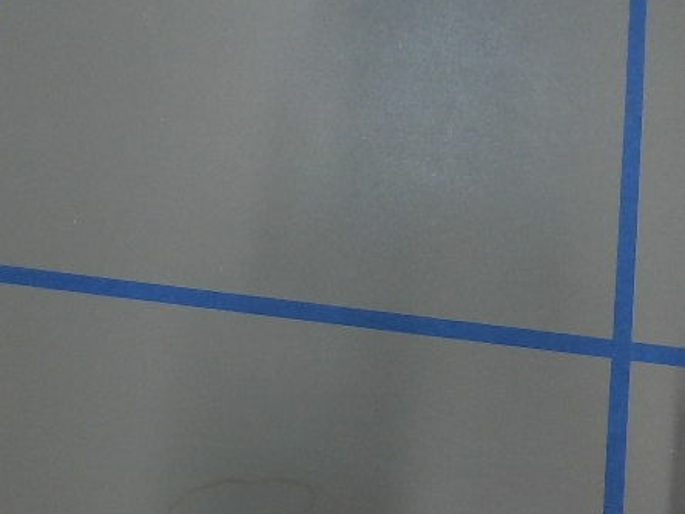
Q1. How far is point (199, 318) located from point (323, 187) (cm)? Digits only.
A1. 10.1

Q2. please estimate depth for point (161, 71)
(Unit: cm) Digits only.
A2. 43.2

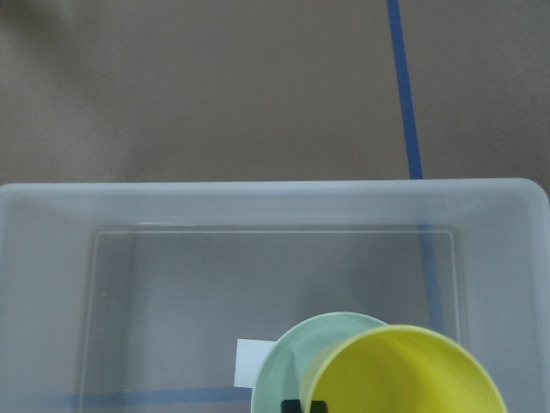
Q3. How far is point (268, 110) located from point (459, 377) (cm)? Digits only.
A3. 24.6

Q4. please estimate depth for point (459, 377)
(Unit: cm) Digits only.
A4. 19.8

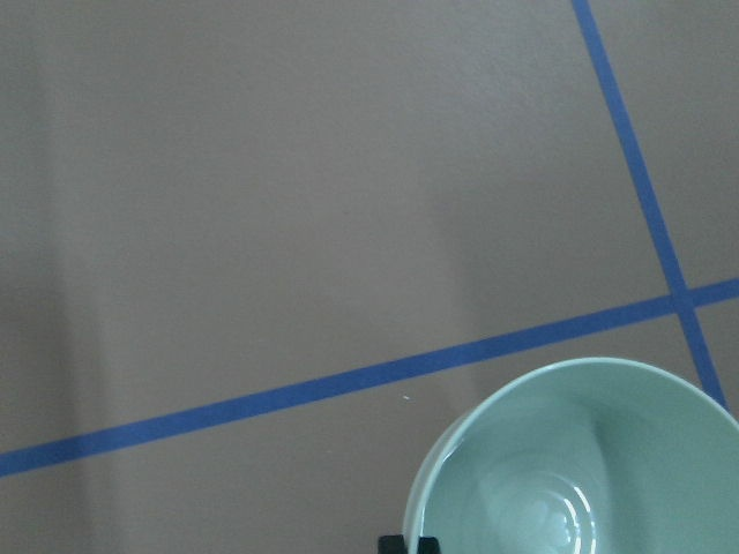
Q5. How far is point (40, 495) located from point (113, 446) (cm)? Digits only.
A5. 3.6

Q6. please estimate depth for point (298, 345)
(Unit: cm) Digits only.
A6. 25.6

